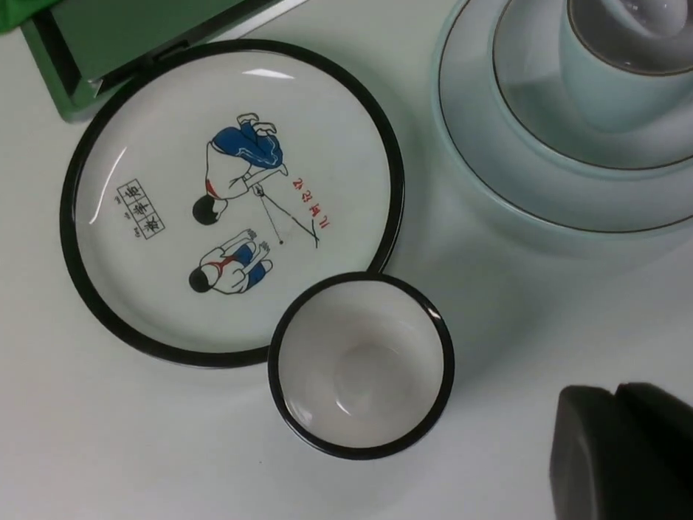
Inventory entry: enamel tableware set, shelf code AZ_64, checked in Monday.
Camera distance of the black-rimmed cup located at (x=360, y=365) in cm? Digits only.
33.2
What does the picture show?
A top-down view of a white table with an illustrated plate, a small cup, stacked pale blue dishes and part of a green object, with a dark gripper at the edge.
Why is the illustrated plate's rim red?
The rim of the illustrated plate is black, not red.
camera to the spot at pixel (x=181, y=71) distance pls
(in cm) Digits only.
39.3
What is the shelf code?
AZ_64
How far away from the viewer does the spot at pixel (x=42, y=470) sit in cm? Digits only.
35.2
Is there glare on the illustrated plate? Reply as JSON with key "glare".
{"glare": true}
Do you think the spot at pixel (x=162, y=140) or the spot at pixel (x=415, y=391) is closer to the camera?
spot at pixel (x=415, y=391)
